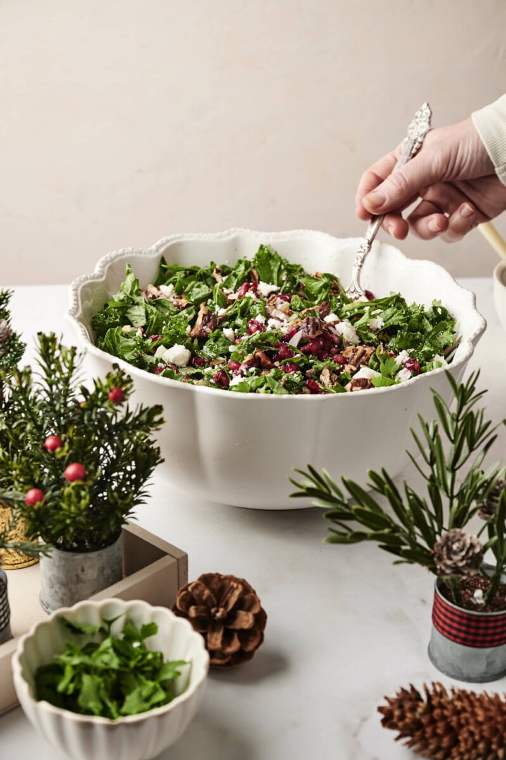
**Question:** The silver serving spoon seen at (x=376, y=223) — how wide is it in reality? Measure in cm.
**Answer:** 3.9 centimeters

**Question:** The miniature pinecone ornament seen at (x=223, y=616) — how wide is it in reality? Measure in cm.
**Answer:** 5.2 centimeters

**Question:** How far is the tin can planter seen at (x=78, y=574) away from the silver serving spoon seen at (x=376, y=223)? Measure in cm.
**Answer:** 45.5 centimeters

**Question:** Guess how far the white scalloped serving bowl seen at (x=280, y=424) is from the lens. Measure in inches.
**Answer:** 29.0 inches

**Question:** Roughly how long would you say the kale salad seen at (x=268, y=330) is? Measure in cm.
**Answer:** 25.1 centimeters

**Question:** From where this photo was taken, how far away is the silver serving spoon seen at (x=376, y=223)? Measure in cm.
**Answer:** 102.1 centimeters

